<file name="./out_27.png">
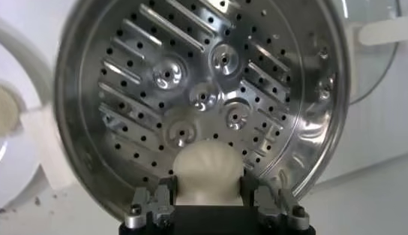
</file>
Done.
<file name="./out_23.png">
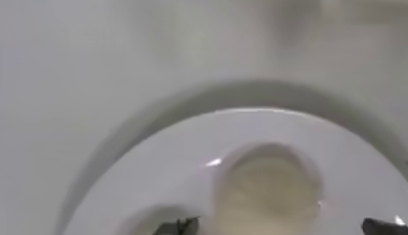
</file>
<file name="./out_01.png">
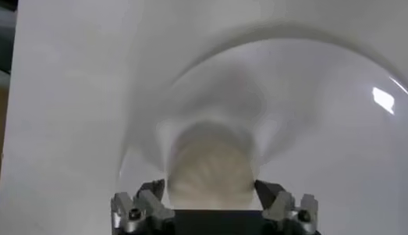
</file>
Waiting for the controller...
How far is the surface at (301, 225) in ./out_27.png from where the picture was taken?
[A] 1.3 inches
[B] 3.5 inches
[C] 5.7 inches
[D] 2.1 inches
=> [C] 5.7 inches
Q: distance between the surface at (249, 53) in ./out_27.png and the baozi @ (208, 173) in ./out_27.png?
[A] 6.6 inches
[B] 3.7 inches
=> [A] 6.6 inches
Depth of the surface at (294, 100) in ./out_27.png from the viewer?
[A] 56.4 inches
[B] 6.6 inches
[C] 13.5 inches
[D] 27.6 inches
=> [C] 13.5 inches
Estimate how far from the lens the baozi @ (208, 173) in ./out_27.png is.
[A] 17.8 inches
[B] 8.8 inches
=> [B] 8.8 inches
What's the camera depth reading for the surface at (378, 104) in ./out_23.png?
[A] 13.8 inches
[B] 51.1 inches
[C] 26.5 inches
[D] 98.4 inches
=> [A] 13.8 inches
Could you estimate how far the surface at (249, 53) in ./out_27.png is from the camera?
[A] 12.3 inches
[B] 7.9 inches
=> [A] 12.3 inches
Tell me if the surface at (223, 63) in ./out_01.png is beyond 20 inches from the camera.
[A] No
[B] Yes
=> [A] No
